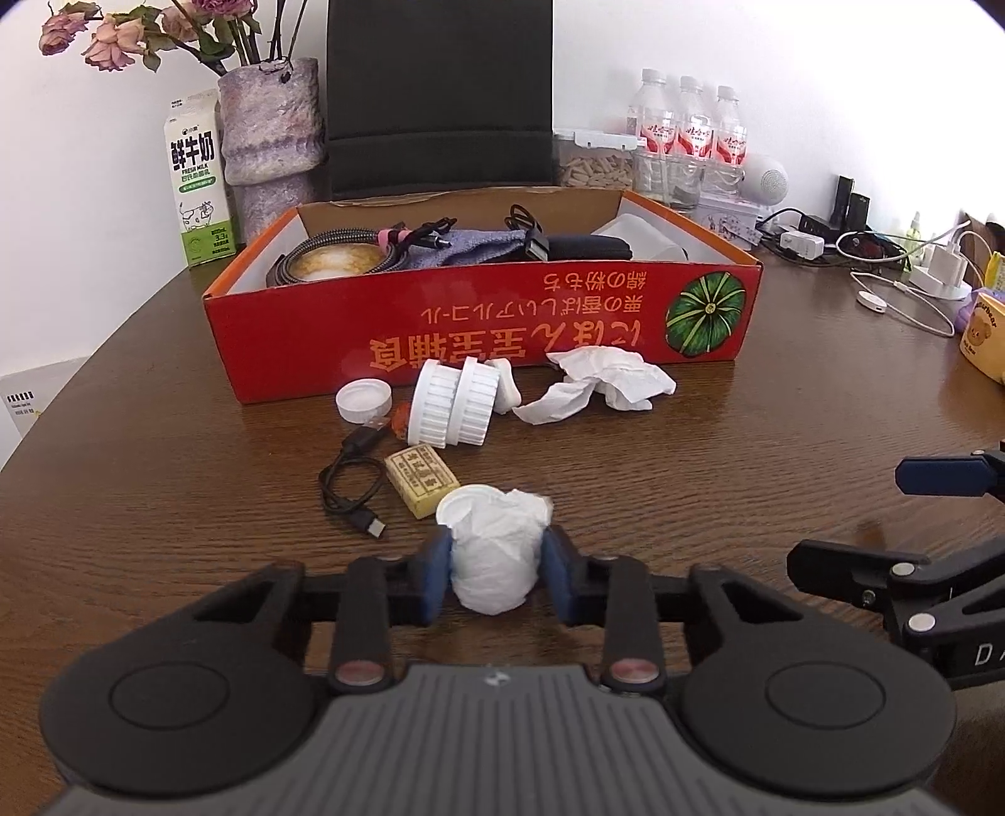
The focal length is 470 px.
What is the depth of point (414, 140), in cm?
45.2
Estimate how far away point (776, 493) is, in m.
0.196
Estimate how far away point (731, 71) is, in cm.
49.1
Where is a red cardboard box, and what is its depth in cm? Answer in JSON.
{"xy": [308, 338], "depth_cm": 23.1}
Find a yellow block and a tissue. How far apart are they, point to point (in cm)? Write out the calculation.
Yellow block: pixel (420, 477), depth ≈ 19.3 cm
Tissue: pixel (497, 539), depth ≈ 13.9 cm
Offset across the image ≈ 3.4 cm
Depth offset = 19.3 − 13.9 = 5.4 cm
Distance = √(offset across the image² + depth offset²) = √(3.4² + 5.4²) = 6.4 cm
